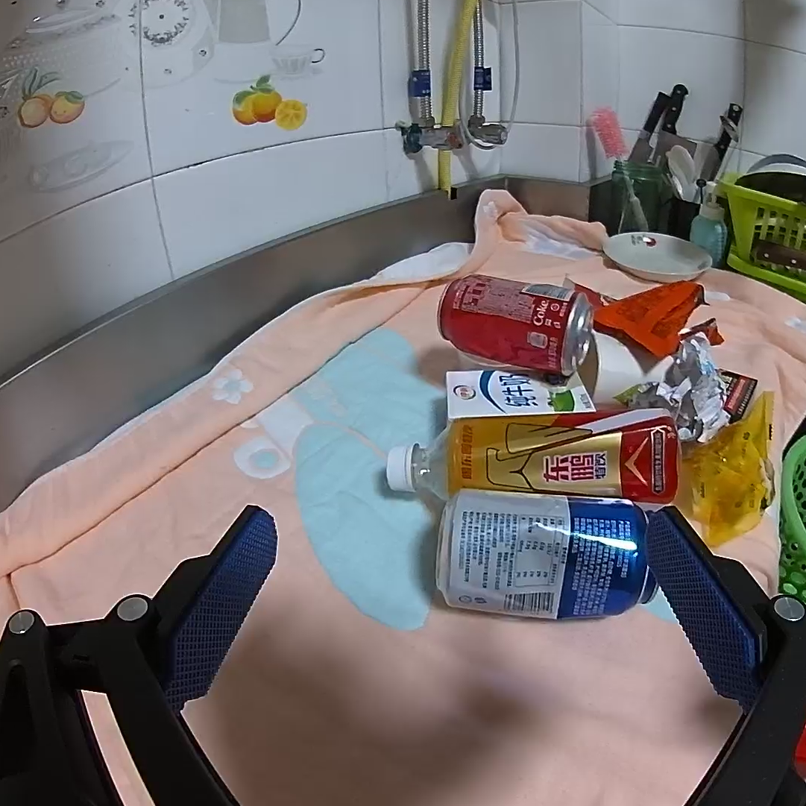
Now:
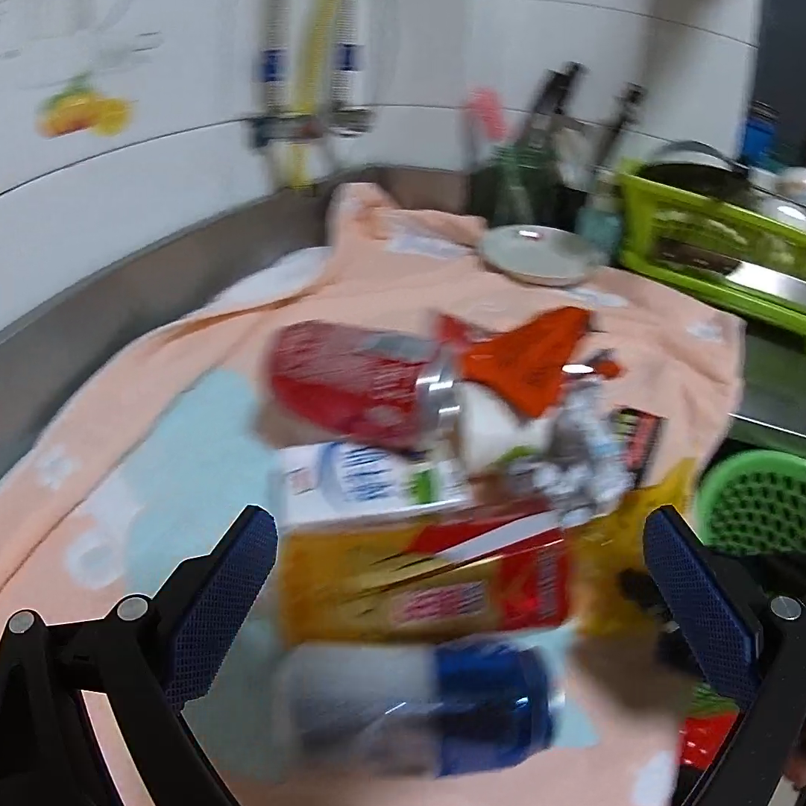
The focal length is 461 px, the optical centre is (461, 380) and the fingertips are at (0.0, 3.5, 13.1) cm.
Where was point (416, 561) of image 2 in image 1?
[557, 432]
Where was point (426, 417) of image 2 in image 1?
[571, 346]
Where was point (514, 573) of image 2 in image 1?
[631, 447]
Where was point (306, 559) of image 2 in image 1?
[470, 434]
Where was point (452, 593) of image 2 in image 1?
[582, 460]
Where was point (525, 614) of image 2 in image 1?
[640, 482]
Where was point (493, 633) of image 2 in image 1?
[614, 498]
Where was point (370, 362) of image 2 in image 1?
[531, 299]
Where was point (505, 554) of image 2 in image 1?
[625, 431]
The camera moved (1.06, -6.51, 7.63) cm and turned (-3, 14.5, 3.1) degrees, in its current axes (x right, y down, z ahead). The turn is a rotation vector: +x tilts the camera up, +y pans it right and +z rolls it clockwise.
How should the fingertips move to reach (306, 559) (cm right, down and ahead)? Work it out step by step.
In image 1: (470, 434)
Lens distortion: too large to triangulate
Estimated depth ≈ 19.1 cm
Right of the camera ≈ -7.1 cm
Down from the camera ≈ 8.2 cm
Offset = (right, down, depth) − fingertips = (-7.1, 8.2, 19.1) − (0.0, 3.5, 13.1) = (-7.1, 4.7, 6.0) cm
Is that point where the fingertips would close? no
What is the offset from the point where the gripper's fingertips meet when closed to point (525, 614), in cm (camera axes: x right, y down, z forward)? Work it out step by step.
In image 1: (640, 482)
Lens distortion: too large to triangulate
Estimated depth ≈ 19.2 cm
Right of the camera ≈ 2.9 cm
Down from the camera ≈ 10.8 cm
Offset = (right, down, depth) − fingertips = (2.9, 10.8, 19.2) − (0.0, 3.5, 13.1) = (2.9, 7.3, 6.1) cm
Is that point where the fingertips would close? no
